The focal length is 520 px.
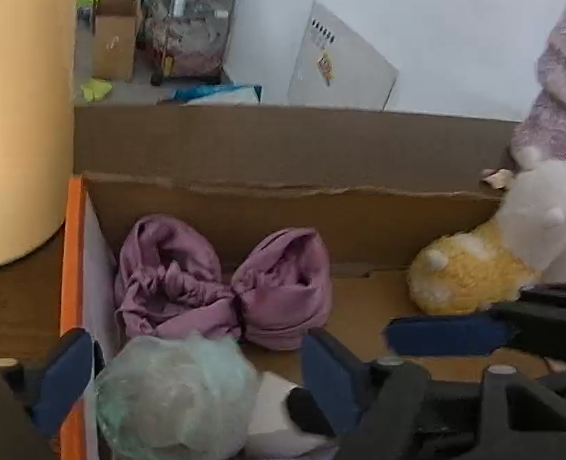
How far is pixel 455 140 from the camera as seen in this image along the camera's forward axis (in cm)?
55.2

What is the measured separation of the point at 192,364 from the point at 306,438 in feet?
0.226

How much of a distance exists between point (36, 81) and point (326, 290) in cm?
17.6

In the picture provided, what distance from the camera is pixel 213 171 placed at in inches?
15.04

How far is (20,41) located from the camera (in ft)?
0.642

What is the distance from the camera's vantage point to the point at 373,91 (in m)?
1.170

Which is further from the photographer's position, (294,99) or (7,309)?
(294,99)

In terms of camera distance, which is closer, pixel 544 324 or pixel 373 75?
pixel 544 324

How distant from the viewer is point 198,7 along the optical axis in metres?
1.827

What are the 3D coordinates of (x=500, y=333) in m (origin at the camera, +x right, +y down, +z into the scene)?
(0.087, 0.041, 0.190)

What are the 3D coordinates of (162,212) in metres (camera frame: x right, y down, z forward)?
(-0.063, -0.009, 0.267)

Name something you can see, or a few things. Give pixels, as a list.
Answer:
- puffy pale green mesh ball (173, 402)

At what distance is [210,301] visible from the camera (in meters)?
0.246

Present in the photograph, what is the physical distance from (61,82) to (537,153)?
502 millimetres

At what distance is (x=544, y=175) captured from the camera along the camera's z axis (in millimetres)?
289

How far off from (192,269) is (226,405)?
0.084m

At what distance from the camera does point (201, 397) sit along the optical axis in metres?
0.186

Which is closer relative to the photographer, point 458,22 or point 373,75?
point 458,22
